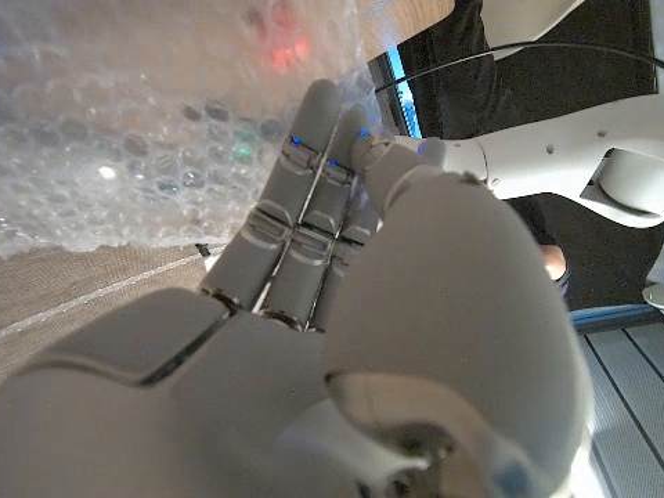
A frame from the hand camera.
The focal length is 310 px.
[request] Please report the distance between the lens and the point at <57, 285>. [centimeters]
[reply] Its depth is about 58.1 centimeters.
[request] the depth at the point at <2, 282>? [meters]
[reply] Around 0.528 meters.
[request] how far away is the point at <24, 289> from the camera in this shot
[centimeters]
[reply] About 54.5 centimeters from the camera.
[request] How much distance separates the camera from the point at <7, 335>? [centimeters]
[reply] 51.5 centimeters, roughly.
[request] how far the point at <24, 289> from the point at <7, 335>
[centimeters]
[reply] ~6.7 centimeters
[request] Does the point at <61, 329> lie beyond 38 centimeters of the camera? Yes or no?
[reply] Yes.
